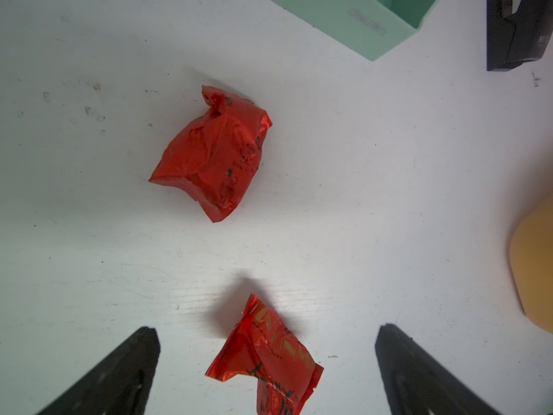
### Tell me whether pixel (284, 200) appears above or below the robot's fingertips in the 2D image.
In the 2D image, pixel (284, 200) is above the robot's fingertips.

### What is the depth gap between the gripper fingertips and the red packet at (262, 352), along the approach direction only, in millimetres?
31 mm in the pointing direction.

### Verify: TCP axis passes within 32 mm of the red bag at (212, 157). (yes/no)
no

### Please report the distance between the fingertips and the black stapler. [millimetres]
The fingertips are 325 mm from the black stapler.

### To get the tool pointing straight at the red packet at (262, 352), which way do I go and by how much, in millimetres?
Adjust 5 mm left and 59 mm down.

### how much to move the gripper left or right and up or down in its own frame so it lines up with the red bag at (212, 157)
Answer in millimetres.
Move 35 mm left and 49 mm up.

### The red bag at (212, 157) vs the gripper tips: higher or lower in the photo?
The red bag at (212, 157) is higher in the photo.

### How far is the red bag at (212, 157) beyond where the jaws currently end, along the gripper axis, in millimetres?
Looks like 74 mm.

